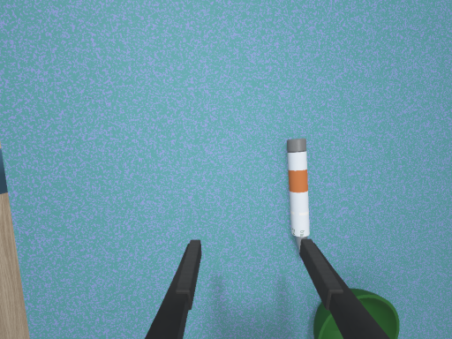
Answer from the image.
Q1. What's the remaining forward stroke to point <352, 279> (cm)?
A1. 8 centimeters.

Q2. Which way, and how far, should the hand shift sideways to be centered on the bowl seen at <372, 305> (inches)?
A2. Right by 5 inches.

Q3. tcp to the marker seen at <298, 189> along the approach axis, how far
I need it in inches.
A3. 3 inches.

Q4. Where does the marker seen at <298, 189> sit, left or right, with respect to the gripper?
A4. Right.

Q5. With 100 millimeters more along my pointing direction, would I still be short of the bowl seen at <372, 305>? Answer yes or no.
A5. No.

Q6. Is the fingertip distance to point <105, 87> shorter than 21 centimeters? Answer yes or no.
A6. Yes.

